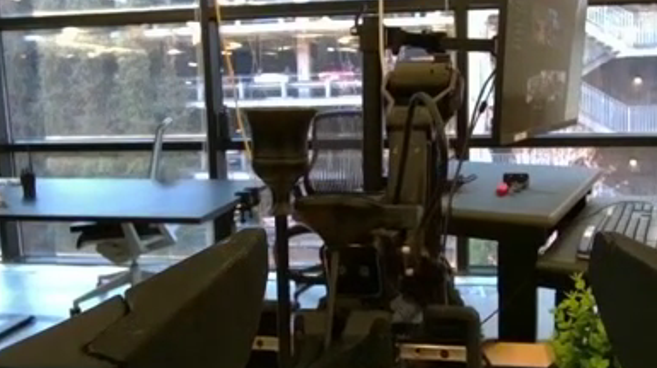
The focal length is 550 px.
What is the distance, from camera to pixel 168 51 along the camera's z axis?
138.91 inches

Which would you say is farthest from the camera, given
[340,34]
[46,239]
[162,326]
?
[46,239]

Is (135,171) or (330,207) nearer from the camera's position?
(330,207)

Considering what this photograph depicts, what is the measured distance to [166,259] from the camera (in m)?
3.37

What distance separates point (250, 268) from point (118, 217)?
213.6 cm

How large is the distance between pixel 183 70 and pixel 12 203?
4.833ft

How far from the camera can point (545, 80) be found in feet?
3.83

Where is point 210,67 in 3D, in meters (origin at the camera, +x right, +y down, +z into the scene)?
(-0.728, -0.731, 3.480)

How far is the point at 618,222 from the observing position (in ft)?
3.70

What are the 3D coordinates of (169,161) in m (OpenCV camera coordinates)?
(-1.014, -0.152, 3.645)

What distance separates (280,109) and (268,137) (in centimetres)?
1.2

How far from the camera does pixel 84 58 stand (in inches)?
143.41

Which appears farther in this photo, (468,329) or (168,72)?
(168,72)

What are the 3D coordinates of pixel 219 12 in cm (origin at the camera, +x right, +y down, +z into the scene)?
(-65.9, -104.3, 336.5)

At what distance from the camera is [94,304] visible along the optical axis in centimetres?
326.2

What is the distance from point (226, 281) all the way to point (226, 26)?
355.6cm

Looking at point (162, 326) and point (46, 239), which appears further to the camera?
point (46, 239)

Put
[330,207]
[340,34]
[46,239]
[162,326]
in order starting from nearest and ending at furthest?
[162,326]
[330,207]
[340,34]
[46,239]

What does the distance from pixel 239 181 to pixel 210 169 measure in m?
0.91

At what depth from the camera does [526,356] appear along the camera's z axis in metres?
0.74

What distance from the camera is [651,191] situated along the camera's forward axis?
10.317 feet

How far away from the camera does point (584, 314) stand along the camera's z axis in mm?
585

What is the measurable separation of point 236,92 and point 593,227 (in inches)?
97.91
